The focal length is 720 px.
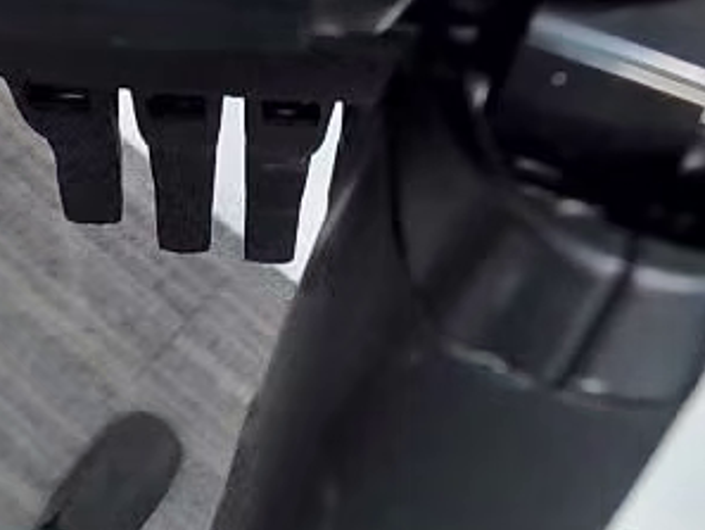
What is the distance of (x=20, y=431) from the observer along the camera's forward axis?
55.1 cm

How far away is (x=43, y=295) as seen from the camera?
574mm

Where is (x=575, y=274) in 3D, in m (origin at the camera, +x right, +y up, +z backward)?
(0.015, -0.001, -0.050)

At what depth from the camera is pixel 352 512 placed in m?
0.061

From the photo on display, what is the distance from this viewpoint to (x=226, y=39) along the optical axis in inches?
2.44

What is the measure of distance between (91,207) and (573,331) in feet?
0.386

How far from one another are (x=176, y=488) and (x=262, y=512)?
0.554 metres

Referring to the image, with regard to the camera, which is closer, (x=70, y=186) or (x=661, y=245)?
(x=661, y=245)

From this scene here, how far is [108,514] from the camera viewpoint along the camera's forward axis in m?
0.544

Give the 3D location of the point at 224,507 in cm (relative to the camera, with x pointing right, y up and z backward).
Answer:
(-1.4, -2.6, -7.7)

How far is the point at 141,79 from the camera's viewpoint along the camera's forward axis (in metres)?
0.085

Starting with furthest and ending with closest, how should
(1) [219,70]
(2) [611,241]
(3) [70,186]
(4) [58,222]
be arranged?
(4) [58,222] > (3) [70,186] > (1) [219,70] > (2) [611,241]

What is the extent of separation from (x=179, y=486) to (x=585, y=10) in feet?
1.925

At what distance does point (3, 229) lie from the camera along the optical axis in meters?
0.575

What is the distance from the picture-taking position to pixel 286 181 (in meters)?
0.130

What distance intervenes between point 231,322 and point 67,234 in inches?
6.18

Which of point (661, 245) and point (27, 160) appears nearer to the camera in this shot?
point (661, 245)

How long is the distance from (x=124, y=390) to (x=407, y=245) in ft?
1.864

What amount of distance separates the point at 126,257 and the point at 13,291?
0.310ft

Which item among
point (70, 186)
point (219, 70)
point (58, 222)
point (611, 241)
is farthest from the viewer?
point (58, 222)

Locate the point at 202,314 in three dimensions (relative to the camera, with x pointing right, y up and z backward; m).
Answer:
(-0.129, -0.042, -0.608)

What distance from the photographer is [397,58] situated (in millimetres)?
62

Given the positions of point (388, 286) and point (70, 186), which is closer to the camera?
point (388, 286)
